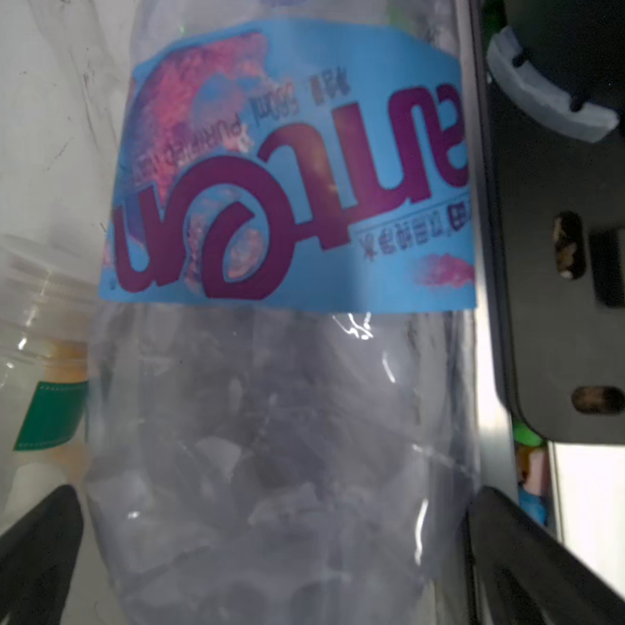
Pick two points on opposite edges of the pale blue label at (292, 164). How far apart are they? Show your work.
Real size ≈ 7.9 cm
Edge pixels: (120, 155), (469, 174)
Apparent size = √((469 − 120)² + (174 − 155)²) = 350 px
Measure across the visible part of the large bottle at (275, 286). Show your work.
Real size ≈ 8.6 cm
Edge pixels: (101, 286), (475, 288)
Apparent size = √((475 − 101)² + (288 − 286)²) = 374 px
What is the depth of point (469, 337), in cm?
11.0
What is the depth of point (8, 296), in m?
0.11
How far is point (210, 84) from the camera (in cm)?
8.5
